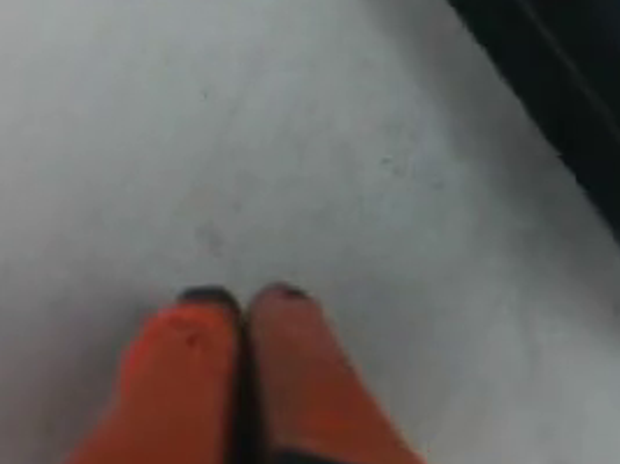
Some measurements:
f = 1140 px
Depth estimate for the spot at pixel (31, 393), please.
Options: 10 inches | 7 inches | 16 inches | 5 inches
5 inches
Which is nearest the camera out of the spot at pixel (210, 411) and the spot at pixel (421, 298)?
Options: the spot at pixel (421, 298) | the spot at pixel (210, 411)
the spot at pixel (210, 411)
How far into the scene is the spot at pixel (330, 96), counting from the camera?
Options: 3 inches | 5 inches
5 inches
